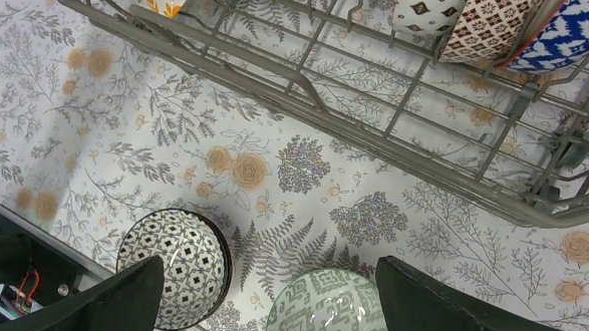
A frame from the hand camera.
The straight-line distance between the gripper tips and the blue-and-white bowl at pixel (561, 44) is twenty-four centimetres.
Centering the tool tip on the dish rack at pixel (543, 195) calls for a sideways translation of twenty-four centimetres right.
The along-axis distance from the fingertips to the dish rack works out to fifteen centimetres.
